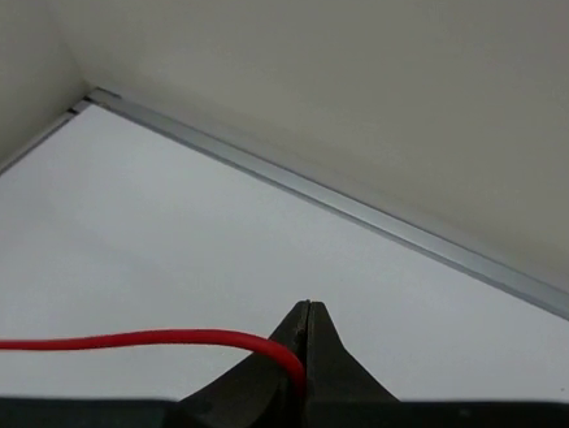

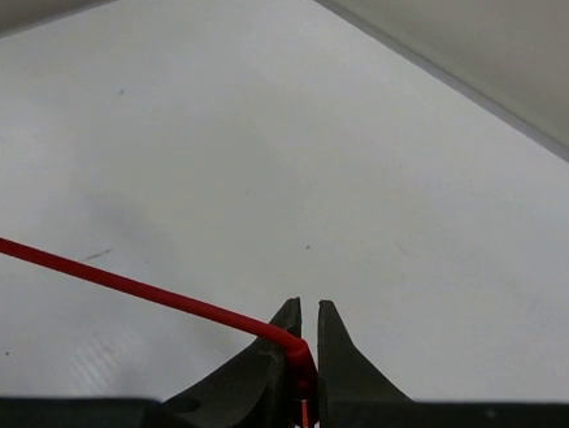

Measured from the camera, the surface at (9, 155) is 46.9 cm away.
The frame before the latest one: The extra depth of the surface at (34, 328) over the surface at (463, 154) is 7.8 cm.
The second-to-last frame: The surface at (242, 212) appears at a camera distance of 59.2 cm.
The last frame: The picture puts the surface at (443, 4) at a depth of 55.8 cm.
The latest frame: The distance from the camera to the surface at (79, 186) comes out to 44.7 cm.
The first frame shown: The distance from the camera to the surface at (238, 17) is 49.2 cm.
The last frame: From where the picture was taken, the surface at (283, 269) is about 39.8 cm away.
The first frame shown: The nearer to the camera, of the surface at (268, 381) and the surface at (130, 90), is the surface at (268, 381).
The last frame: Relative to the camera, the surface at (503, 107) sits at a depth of 56.3 cm.
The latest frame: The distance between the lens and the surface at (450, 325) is 37.0 cm.
